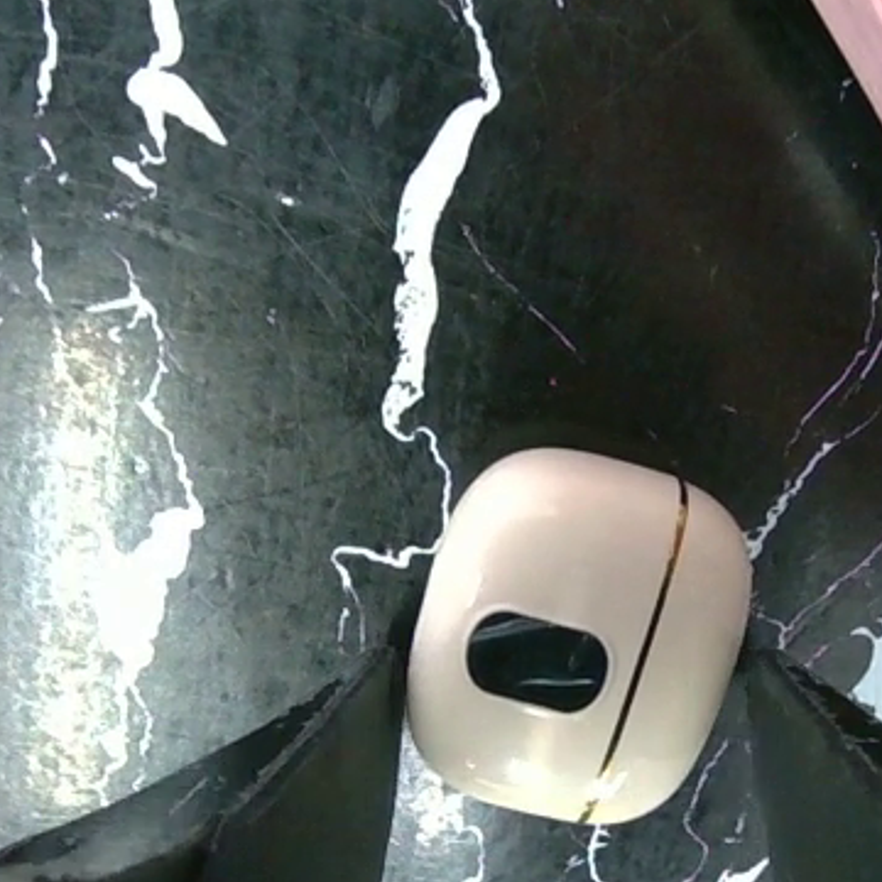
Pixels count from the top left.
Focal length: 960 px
The real-world width of the cream charging case at 579,635 is close to 4 cm.
The distance from the camera to the cream charging case at 579,635 comes out to 13 cm.
